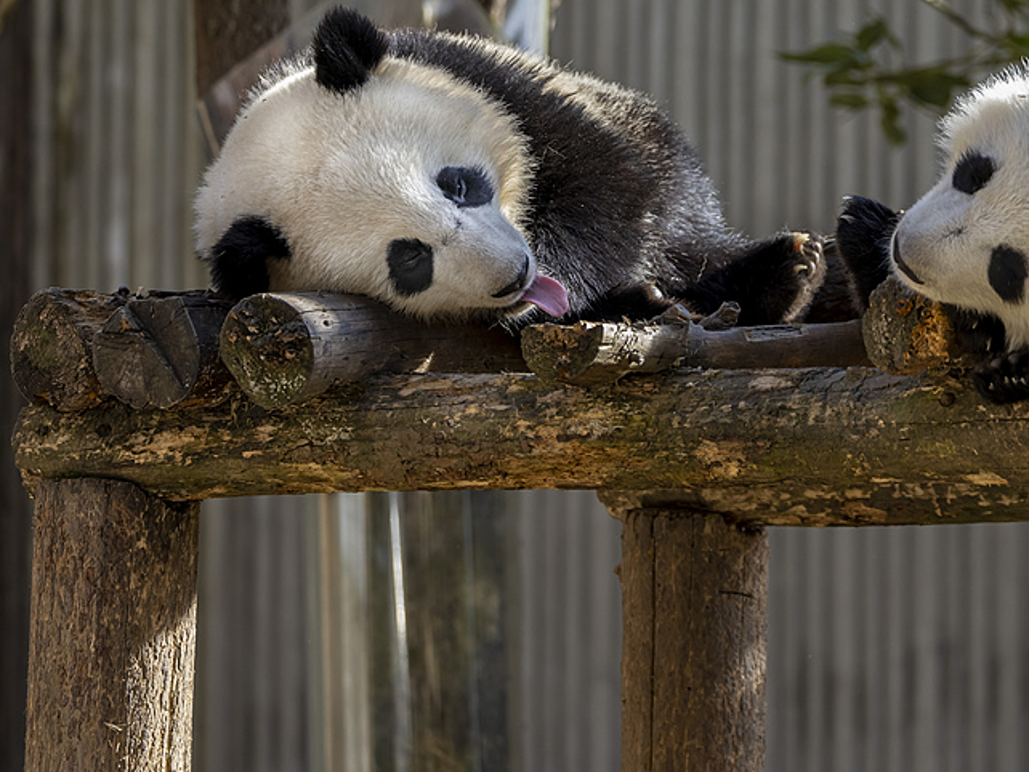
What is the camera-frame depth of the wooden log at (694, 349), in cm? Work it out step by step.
Edges: (522, 353), (865, 351)
Real span across the view: about 26.8 cm
Span in the image = sqrt((865 - 522)^2 + (353 - 351)^2) = 343 px
Focal length: about 9320 px
Distance = focal length * real span / span in the image = 9320 * 26.8 / 343 = 728.2 cm
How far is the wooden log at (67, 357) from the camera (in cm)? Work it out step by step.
Edges: (68, 288), (68, 411)
Real span across the view: about 9.6 cm
Span in the image = 411 - 288 = 123 px
Distance = focal length * real span / span in the image = 9320 * 9.6 / 123 = 727.4 cm
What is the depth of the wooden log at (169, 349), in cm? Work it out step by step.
Edges: (92, 349), (218, 349)
Real span across the view: about 9.9 cm
Span in the image = 218 - 92 = 126 px
Distance = focal length * real span / span in the image = 9320 * 9.9 / 126 = 732.3 cm
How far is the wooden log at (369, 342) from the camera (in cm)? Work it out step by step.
Edges: (228, 371), (502, 329)
Real span across the view: about 21.7 cm
Span in the image = sqrt((502 - 228)^2 + (371 - 329)^2) = 277 px
Distance = focal length * real span / span in the image = 9320 * 21.7 / 277 = 730.1 cm
